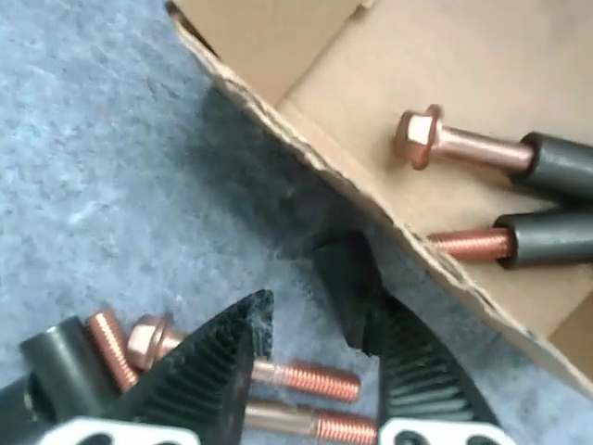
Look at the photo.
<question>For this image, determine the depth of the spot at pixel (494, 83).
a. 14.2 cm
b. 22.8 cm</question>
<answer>a. 14.2 cm</answer>
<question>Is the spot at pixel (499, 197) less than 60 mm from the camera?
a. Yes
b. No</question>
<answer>b. No</answer>
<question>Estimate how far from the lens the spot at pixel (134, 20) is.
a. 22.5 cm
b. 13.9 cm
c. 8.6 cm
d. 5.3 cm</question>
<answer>b. 13.9 cm</answer>
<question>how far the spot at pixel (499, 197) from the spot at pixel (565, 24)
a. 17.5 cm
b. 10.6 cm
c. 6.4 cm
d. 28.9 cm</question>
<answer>c. 6.4 cm</answer>
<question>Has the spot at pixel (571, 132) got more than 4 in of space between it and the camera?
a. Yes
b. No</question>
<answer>a. Yes</answer>
